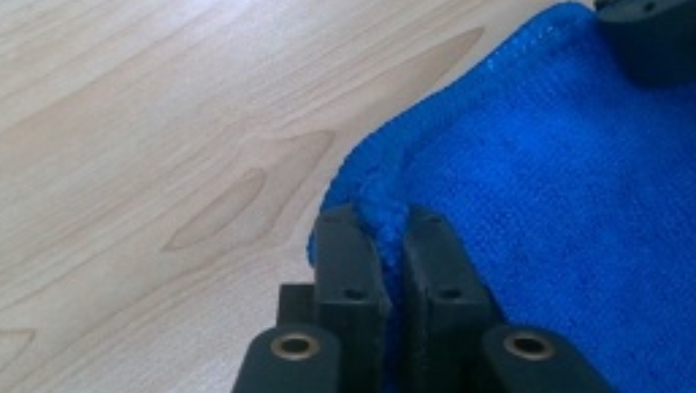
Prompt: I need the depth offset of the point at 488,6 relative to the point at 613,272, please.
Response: ~84 millimetres.

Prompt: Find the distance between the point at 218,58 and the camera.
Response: ~194 millimetres.

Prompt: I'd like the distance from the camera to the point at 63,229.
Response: ~156 millimetres.

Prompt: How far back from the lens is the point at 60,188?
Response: ~163 millimetres.

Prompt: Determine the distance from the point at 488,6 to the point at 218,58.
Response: ~100 millimetres.

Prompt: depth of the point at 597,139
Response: ~136 millimetres.

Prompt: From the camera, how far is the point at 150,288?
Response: ~150 millimetres.

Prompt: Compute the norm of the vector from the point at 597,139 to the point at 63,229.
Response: ~137 millimetres.

